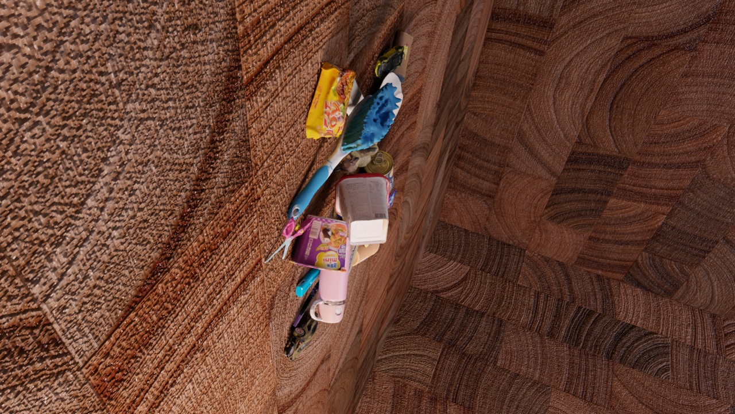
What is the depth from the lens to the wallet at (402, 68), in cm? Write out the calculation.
Edges: (405, 32), (400, 80)
Actual span parallel to the image plane ≈ 11.6 cm
Span in the image = √((405 - 400)² + (80 - 32)²) = 48 px
Focal length ≈ 530 px
Distance from the camera = focal length · actual span / span in the image = 530 · 11.6 / 48 = 128.1 cm
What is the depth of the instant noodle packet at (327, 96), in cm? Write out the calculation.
Edges: (335, 65), (315, 139)
Actual span parallel to the image plane ≈ 13.1 cm
Span in the image = √((335 - 315)² + (139 - 65)²) = 77 px
Distance from the camera = focal length · actual span / span in the image = 530 · 13.1 / 77 = 90.2 cm
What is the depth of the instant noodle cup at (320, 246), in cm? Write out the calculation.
Edges: (291, 255), (349, 256)
Actual span parallel to the image plane ≈ 11.4 cm
Span in the image = √((349 - 291)² + (256 - 255)²) = 58 px
Distance from the camera = focal length · actual span / span in the image = 530 · 11.4 / 58 = 104.2 cm
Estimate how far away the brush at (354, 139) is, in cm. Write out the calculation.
Edges: (291, 203), (402, 99)
Actual span parallel to the image plane ≈ 27.9 cm
Span in the image = √((402 - 291)² + (203 - 99)²) = 152 px
Distance from the camera = focal length · actual span / span in the image = 530 · 27.9 / 152 = 97.3 cm
